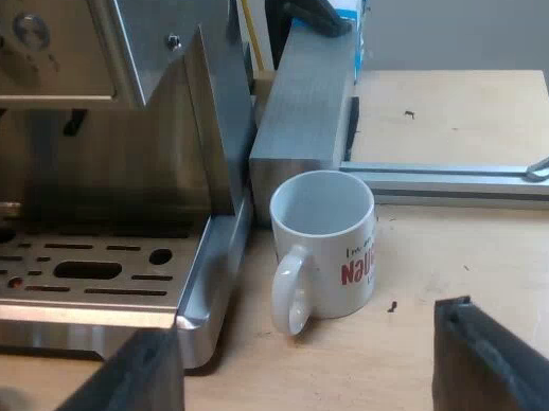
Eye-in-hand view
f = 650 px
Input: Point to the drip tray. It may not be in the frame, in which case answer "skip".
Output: (67, 263)
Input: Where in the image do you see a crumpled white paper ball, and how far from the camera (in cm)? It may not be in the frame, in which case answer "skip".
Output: skip
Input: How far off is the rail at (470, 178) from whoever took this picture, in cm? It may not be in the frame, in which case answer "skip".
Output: 61.2
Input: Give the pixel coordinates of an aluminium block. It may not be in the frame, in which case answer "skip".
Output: (300, 109)
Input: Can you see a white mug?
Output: yes
